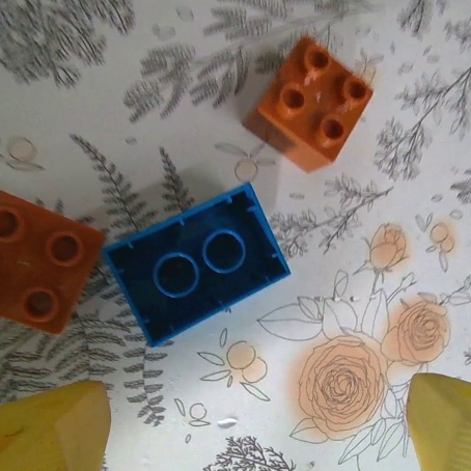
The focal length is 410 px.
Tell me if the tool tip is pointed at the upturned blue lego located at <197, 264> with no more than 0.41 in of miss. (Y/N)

N

